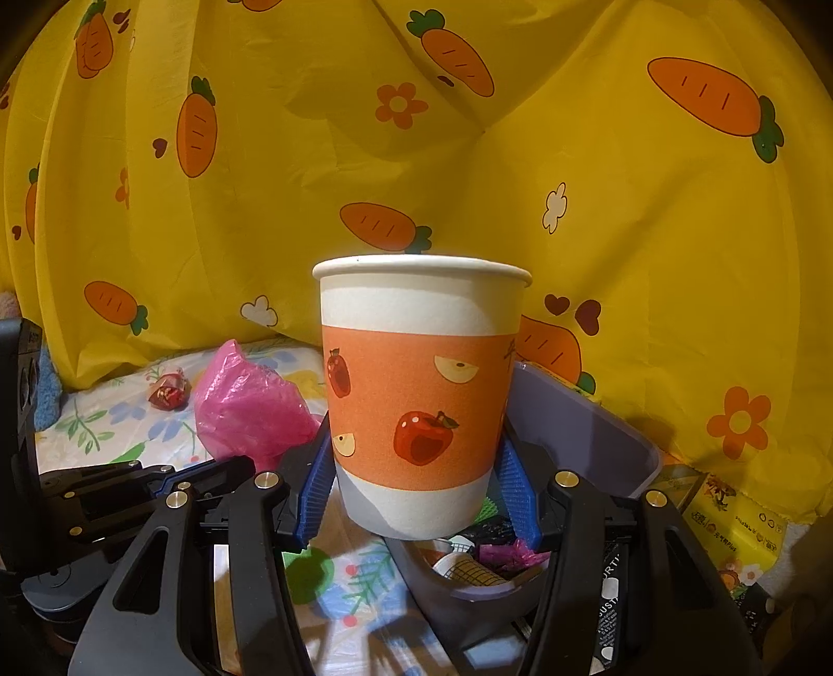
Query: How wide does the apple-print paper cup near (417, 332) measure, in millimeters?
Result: 51mm
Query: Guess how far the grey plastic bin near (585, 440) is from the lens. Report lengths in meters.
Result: 0.288m
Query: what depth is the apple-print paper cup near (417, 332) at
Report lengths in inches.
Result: 2.9in
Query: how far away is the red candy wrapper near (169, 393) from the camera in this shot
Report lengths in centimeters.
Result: 37.2cm
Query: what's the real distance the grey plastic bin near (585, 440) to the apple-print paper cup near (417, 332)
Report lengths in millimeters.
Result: 297mm
